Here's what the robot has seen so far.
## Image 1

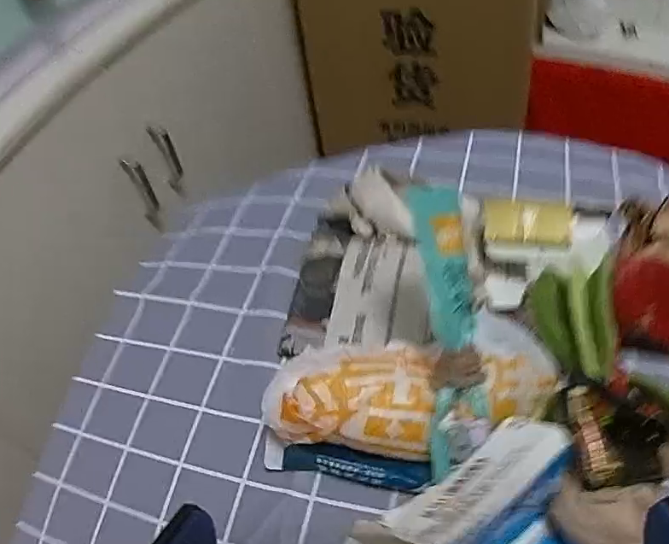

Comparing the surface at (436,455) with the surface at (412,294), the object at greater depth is the surface at (412,294).
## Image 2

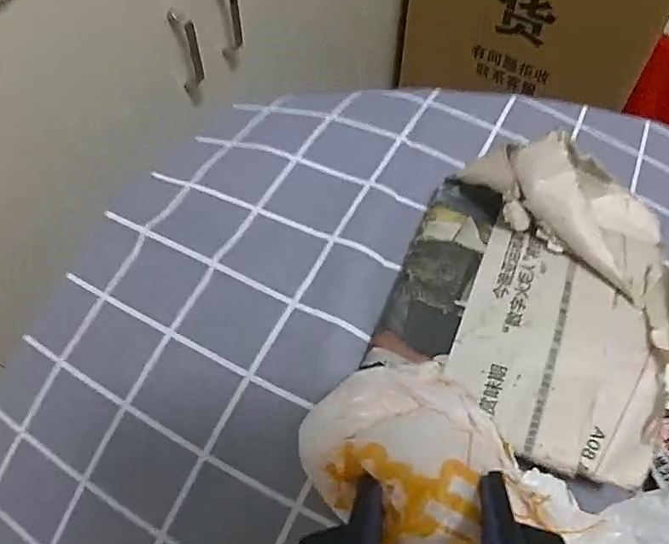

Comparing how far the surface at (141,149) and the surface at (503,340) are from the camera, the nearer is the surface at (503,340).
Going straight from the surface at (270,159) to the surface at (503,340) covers 13.8 cm.
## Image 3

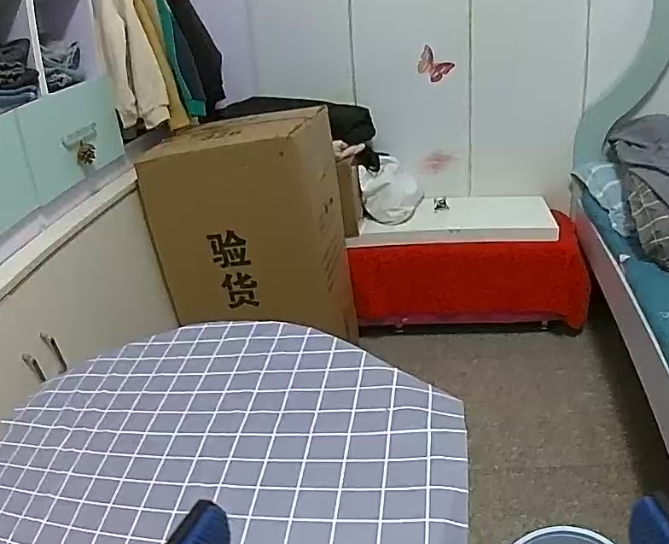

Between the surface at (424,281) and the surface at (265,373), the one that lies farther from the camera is the surface at (424,281).
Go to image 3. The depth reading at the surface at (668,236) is 112.6 cm.
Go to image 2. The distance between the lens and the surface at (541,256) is 19.5 cm.
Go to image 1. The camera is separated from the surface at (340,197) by 33.7 cm.
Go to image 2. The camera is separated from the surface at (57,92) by 39.2 cm.
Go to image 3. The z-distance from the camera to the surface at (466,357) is 166.3 cm.
